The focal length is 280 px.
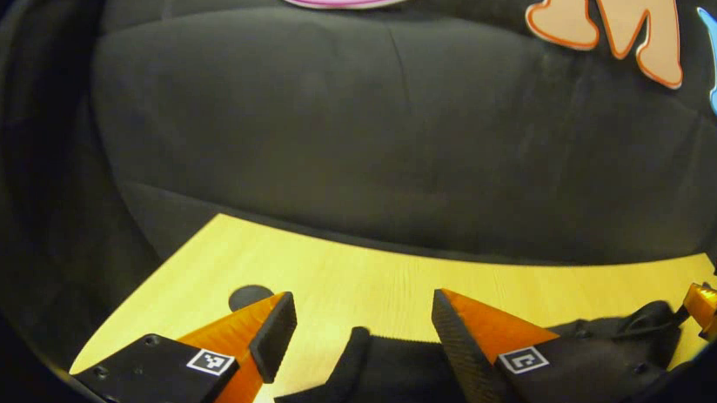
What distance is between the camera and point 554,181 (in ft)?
0.93

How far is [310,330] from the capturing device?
0.21 m

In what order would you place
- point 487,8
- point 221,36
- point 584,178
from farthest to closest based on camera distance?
point 584,178, point 221,36, point 487,8

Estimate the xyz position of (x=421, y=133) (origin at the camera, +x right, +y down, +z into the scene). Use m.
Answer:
(0.063, -0.075, 0.259)

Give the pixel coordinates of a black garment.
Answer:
(377, 392)

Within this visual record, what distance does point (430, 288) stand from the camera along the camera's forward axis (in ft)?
0.89

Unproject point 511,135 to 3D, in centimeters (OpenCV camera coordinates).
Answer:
(16.1, -7.5, 24.9)

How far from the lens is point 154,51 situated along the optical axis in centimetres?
22.4

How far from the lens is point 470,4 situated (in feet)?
0.55

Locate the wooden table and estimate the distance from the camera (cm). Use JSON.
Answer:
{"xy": [351, 269], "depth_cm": 29.0}

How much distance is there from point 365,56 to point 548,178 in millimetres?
267

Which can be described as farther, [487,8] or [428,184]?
[428,184]

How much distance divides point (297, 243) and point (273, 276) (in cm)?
6.2

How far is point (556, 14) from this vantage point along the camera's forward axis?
0.15 meters

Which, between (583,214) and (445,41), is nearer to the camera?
(445,41)

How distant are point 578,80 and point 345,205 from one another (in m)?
0.32

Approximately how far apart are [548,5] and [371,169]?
0.28 m

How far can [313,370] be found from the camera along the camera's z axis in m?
0.18

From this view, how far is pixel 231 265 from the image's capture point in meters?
0.27
